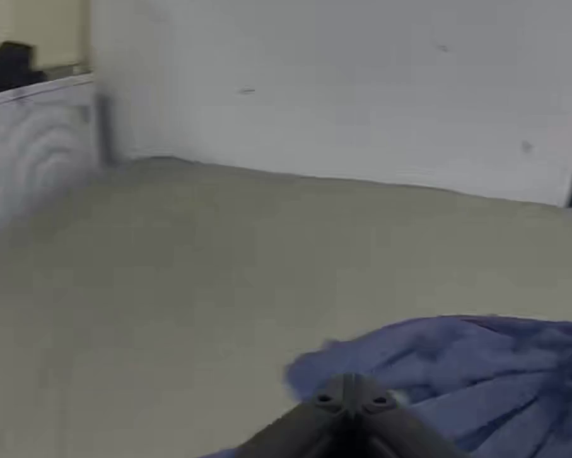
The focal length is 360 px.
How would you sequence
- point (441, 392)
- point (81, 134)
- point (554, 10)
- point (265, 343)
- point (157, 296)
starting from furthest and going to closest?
point (81, 134) > point (554, 10) > point (157, 296) > point (265, 343) > point (441, 392)

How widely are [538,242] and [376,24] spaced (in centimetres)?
81.3

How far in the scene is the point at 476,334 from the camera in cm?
45.1

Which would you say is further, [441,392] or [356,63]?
[356,63]

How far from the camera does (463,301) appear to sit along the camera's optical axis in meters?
0.540

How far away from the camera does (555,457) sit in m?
0.262

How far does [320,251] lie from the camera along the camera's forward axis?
0.708m

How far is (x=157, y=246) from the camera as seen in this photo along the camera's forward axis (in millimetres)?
724

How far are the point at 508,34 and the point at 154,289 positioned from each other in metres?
1.201

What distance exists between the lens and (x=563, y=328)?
42.5 centimetres

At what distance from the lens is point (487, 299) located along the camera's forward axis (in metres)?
0.541

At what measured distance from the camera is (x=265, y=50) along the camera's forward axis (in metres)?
1.122

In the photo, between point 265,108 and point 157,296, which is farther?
point 265,108

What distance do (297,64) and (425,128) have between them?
47.6 centimetres

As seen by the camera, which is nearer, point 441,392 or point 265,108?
point 441,392

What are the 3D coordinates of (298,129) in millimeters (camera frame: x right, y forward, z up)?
(37, 1204, 341)

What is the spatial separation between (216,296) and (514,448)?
47.6 cm

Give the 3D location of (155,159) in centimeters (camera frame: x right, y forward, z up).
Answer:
(-52.2, 135.8, 27.0)

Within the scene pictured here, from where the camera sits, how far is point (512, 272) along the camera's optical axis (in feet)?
2.012

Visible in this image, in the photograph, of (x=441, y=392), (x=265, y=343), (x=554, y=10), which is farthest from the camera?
(x=554, y=10)

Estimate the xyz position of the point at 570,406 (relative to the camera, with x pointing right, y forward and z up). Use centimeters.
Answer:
(34.8, 31.6, -23.3)

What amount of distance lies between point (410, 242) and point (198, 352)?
0.497 m

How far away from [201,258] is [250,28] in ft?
2.771
